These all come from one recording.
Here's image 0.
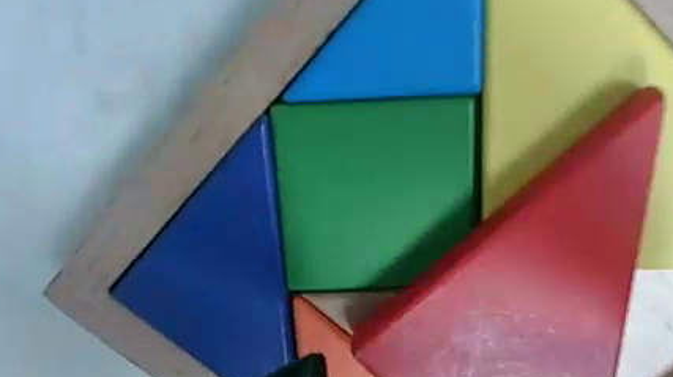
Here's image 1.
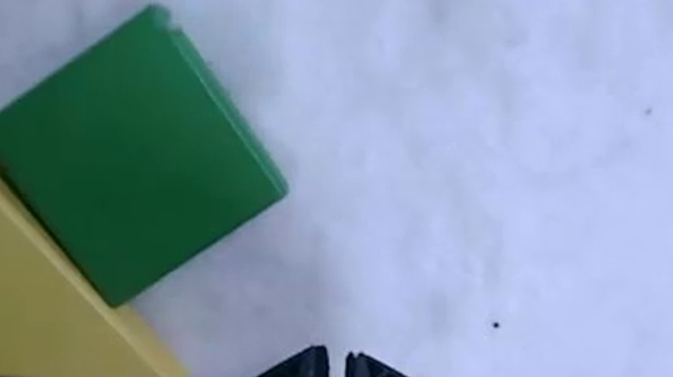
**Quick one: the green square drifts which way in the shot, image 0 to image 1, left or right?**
left

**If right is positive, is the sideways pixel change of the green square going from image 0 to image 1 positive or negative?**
negative

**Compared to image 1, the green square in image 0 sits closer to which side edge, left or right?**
right

